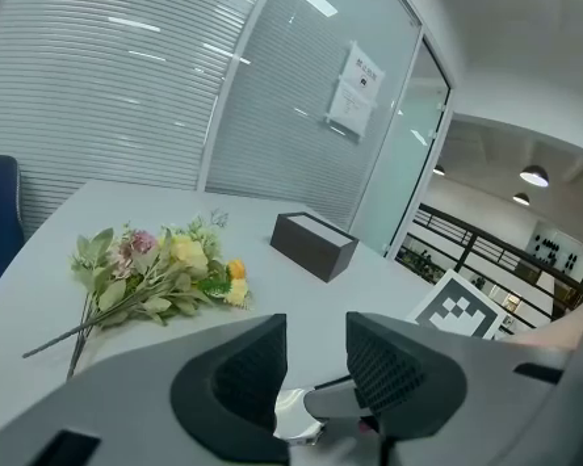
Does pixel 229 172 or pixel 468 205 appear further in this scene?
pixel 468 205

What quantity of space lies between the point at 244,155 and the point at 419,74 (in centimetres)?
166.8

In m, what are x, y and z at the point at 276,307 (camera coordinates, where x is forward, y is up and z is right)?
(0.352, -0.136, -0.029)

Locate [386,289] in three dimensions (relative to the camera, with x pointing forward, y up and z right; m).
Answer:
(0.504, -0.161, 0.261)

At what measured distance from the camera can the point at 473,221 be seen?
147.16 inches

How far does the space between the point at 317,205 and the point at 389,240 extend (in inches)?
54.32

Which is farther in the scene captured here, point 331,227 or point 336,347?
point 331,227

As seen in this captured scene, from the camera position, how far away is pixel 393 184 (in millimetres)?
1664

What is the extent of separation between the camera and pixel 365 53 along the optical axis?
84.7 cm

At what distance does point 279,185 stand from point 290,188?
7.8 cm

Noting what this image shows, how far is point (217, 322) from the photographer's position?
0.29m

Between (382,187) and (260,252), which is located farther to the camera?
(382,187)

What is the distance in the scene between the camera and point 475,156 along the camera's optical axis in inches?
118.51

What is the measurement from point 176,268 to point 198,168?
0.67 metres

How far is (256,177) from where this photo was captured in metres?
0.94

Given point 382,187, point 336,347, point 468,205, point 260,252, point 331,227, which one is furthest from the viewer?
point 468,205

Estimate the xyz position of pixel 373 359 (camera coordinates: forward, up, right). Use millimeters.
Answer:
(73, -55, 34)

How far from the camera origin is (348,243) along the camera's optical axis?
1.560 ft

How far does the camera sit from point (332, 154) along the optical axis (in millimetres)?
1100

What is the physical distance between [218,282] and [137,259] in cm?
12.5

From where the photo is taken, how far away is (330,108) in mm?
936

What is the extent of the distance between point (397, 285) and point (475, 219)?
5290 mm

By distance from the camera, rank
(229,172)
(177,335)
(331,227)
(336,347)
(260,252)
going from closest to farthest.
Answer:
(177,335) < (336,347) < (260,252) < (331,227) < (229,172)
